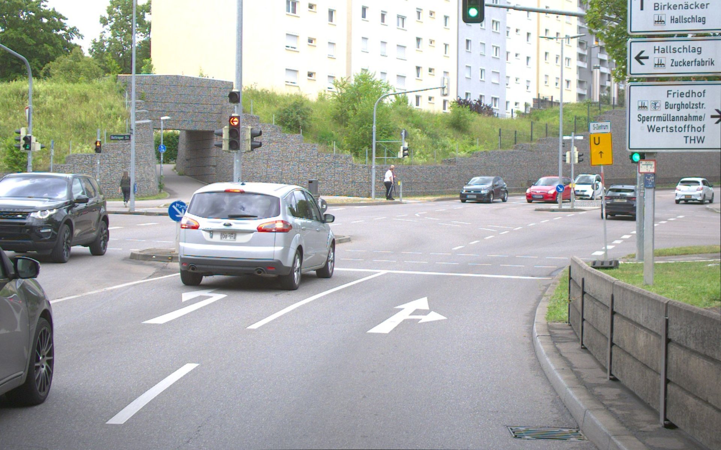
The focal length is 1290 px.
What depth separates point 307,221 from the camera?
19876 millimetres

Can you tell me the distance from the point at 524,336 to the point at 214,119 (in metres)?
60.6

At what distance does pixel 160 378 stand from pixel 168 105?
207 feet

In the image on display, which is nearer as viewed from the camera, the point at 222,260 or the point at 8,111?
the point at 222,260

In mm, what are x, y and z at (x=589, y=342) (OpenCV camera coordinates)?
(2217, 1163, 12314)

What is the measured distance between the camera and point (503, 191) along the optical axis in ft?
229

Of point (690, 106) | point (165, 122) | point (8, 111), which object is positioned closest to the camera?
point (690, 106)

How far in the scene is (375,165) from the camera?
70875mm

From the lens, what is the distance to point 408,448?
320 inches

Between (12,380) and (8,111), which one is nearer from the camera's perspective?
(12,380)

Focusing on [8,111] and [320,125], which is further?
[320,125]

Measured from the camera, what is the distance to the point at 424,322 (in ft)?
51.7

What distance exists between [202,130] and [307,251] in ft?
194

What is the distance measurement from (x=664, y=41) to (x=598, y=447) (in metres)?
15.9

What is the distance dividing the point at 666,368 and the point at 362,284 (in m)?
13.6

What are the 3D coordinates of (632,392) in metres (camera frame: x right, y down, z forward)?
(2.07, 1.29, 9.70)

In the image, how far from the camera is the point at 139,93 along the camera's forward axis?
70.1 metres

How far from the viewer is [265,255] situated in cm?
1911

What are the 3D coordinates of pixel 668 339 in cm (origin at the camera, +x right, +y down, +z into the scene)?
(202, 77, 836)

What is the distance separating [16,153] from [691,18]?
167 feet

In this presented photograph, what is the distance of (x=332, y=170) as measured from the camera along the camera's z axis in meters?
70.5

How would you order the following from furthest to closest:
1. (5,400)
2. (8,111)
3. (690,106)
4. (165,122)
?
(165,122), (8,111), (690,106), (5,400)

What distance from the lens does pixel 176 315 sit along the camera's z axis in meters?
15.9
